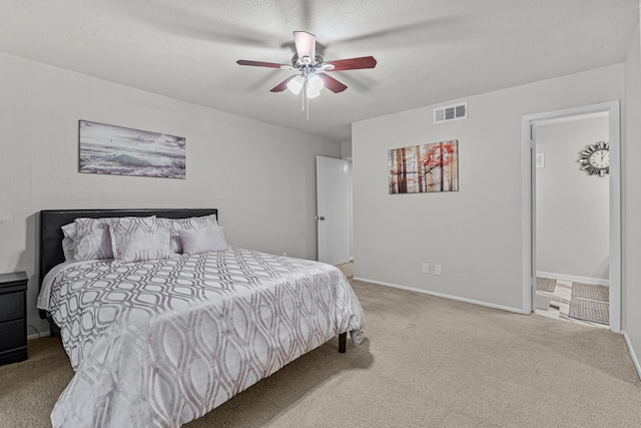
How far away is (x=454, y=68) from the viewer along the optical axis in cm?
294

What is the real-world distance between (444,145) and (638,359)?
2636 mm

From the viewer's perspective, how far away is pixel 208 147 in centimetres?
407

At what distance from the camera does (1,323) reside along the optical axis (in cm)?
229

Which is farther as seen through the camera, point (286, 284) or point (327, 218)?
point (327, 218)

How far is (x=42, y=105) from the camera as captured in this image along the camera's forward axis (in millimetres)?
2830

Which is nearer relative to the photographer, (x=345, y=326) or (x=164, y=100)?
(x=345, y=326)

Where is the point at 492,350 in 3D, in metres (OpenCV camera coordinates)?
(1.37, 1.09, 2.53)

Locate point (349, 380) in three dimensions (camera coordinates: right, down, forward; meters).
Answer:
(0.19, 1.11, 2.11)

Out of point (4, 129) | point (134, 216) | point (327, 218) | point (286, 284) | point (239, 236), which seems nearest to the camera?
point (286, 284)

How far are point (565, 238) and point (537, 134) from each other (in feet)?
5.44

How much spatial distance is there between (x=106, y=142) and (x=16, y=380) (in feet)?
6.98

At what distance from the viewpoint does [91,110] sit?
10.2ft

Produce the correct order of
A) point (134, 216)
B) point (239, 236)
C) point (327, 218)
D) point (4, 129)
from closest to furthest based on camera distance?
point (4, 129)
point (134, 216)
point (239, 236)
point (327, 218)

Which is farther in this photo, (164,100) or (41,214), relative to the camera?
(164,100)

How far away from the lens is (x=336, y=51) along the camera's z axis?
8.49 ft

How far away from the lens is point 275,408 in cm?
183

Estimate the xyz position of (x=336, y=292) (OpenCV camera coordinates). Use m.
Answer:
(0.12, 0.59, 2.41)

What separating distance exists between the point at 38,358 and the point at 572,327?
4.57 metres

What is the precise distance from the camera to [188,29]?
2.25 metres

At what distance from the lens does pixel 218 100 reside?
377cm

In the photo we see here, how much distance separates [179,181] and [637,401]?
4.29 metres

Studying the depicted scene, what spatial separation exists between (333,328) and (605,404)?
65.2 inches
